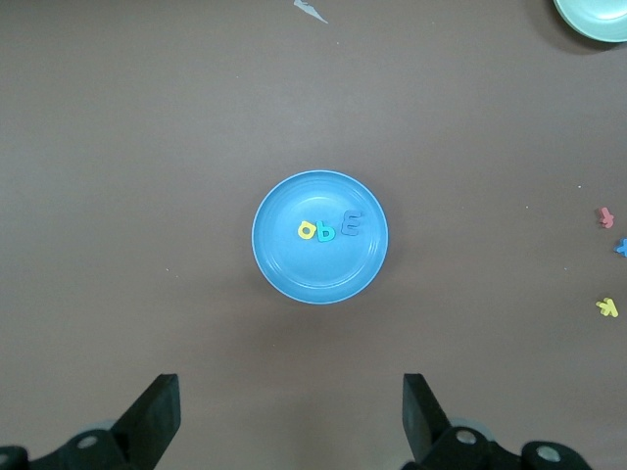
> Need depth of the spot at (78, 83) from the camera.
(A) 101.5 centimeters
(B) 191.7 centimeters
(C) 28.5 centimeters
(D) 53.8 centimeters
D
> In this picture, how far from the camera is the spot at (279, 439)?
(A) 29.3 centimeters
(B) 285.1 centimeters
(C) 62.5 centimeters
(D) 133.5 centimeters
C
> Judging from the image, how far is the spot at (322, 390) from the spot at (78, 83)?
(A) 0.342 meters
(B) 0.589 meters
B
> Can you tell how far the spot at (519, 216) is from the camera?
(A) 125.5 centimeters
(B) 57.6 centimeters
B
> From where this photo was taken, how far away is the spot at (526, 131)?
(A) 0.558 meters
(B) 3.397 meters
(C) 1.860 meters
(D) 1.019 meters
A
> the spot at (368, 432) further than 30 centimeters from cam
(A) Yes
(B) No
A
